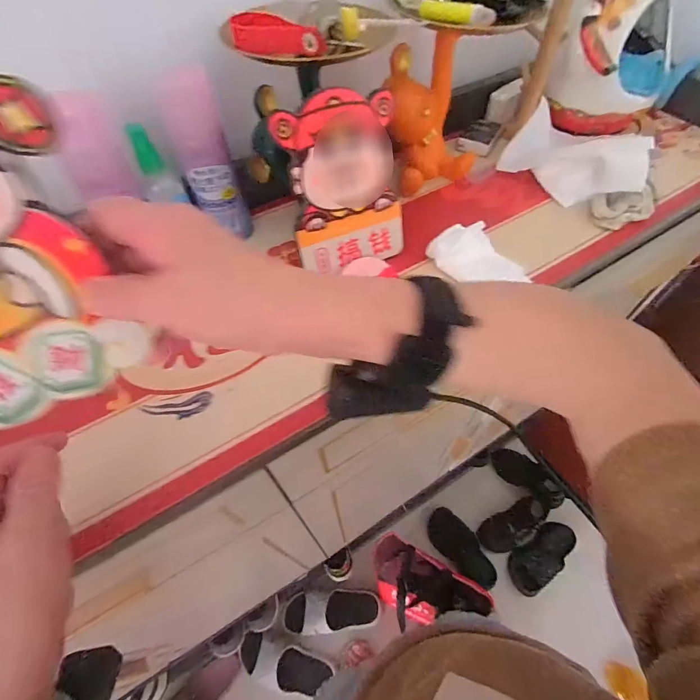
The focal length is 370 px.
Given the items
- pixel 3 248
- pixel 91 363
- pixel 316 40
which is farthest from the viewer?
pixel 316 40

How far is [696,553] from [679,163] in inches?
23.03

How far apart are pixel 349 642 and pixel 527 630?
499 millimetres

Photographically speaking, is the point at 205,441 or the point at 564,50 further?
the point at 564,50

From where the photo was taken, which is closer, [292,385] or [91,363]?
[91,363]

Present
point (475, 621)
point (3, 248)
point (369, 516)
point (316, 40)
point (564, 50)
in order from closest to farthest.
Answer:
point (3, 248) < point (316, 40) < point (564, 50) < point (475, 621) < point (369, 516)

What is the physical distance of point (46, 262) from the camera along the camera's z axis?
16.8 centimetres

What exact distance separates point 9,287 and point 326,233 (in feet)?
0.885

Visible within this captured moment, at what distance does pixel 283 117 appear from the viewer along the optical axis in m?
0.315

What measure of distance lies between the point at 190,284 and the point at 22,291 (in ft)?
0.236

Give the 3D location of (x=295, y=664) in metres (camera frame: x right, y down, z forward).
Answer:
(-0.147, 0.851, 1.002)

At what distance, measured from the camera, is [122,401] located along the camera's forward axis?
1.113 feet

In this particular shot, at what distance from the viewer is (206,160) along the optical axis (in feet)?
1.224

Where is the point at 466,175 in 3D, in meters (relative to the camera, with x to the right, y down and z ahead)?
(0.160, -0.241, 0.510)

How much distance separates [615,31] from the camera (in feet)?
1.474

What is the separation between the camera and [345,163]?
355mm

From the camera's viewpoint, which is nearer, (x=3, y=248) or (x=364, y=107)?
(x=3, y=248)

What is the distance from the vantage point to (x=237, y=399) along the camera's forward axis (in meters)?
0.342

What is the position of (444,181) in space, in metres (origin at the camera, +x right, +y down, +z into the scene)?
(0.130, -0.233, 0.511)

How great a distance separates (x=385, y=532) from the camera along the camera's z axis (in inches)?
40.74

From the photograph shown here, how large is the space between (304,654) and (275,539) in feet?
1.315

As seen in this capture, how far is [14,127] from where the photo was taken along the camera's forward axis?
5.61 inches

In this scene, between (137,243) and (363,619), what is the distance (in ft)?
3.983
